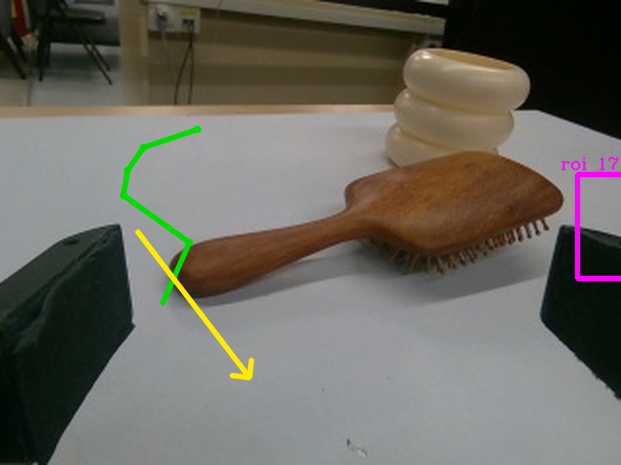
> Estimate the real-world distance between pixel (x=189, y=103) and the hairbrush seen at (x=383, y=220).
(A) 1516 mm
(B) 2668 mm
(A)
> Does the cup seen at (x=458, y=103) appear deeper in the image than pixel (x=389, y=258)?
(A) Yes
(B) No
(A)
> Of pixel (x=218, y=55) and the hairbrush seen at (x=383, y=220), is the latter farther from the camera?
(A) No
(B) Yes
(A)
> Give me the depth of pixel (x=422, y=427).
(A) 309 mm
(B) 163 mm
(B)
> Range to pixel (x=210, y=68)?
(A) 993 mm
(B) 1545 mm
(B)
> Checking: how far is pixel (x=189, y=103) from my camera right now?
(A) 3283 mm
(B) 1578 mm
(B)
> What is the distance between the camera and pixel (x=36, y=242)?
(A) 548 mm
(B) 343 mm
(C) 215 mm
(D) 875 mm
(C)
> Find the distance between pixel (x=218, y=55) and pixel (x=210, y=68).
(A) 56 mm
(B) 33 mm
(A)
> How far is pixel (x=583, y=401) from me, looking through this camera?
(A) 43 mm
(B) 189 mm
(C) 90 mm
(B)
